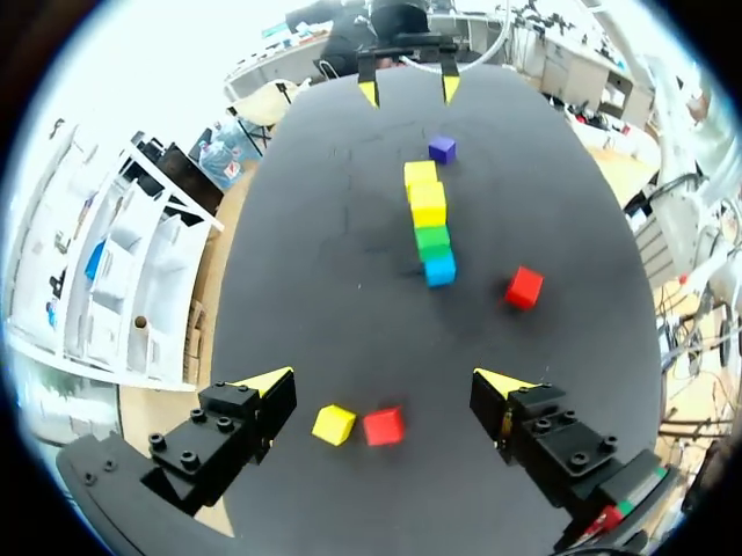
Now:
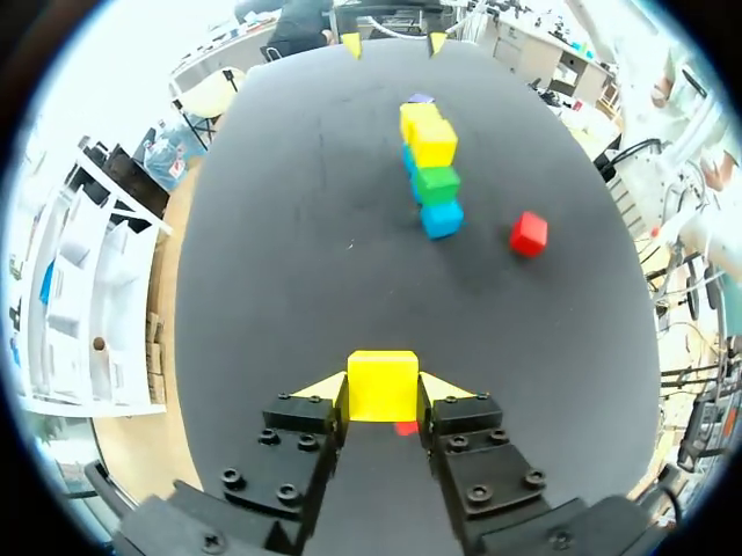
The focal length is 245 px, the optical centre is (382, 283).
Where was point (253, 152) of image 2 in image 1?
[290, 185]
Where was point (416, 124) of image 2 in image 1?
[412, 187]
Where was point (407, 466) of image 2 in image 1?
[374, 475]
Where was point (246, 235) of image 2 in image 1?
[277, 263]
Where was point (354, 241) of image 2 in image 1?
[362, 282]
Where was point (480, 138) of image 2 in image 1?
[496, 182]
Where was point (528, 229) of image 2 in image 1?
[520, 285]
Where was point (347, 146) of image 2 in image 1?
[369, 189]
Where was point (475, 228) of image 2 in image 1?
[472, 279]
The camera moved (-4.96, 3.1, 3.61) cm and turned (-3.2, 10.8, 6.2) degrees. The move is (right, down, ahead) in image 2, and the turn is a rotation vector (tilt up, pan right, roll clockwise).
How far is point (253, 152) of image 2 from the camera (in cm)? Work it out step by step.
Same point in image 1: (290, 185)
Lens distortion: too large to triangulate
Estimated depth ≈ 29.6 cm
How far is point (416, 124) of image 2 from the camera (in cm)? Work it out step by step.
Same point in image 1: (412, 187)
Lens distortion: too large to triangulate
Estimated depth ≈ 17.5 cm
